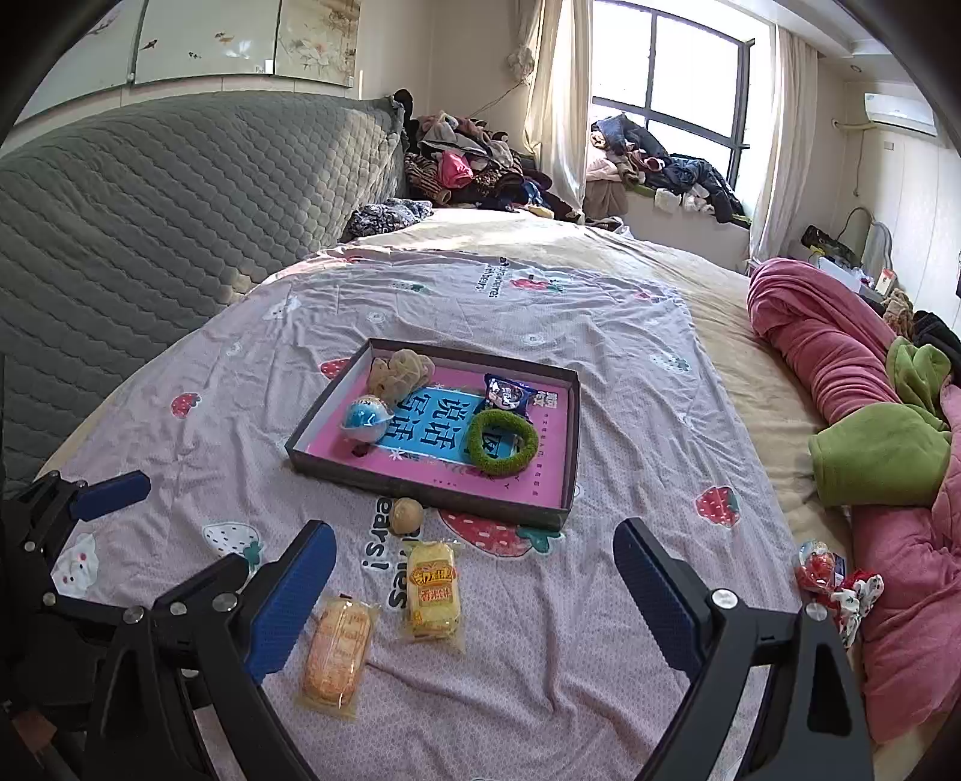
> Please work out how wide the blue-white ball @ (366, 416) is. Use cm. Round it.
5 cm.
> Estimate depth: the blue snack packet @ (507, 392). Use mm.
448 mm.
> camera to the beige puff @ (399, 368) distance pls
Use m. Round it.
0.45 m.
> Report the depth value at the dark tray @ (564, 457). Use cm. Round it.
41 cm.
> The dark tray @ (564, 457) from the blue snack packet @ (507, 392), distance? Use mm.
106 mm.
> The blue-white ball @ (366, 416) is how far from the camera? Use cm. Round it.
37 cm.
